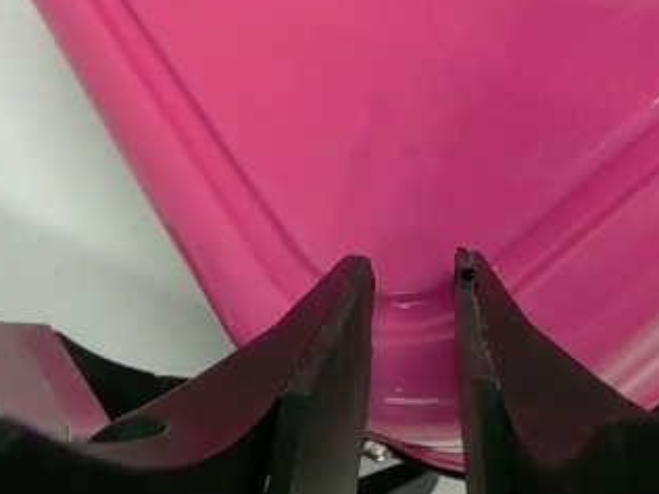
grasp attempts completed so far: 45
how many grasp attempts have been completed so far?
45 grasp attempts have been completed so far.
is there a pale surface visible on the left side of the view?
yes, there is
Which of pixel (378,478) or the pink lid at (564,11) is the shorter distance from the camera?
pink lid at (564,11)
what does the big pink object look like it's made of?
smooth, glossy plastic
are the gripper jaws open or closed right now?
The gripper is open, with a visible gap between the two fingertips.
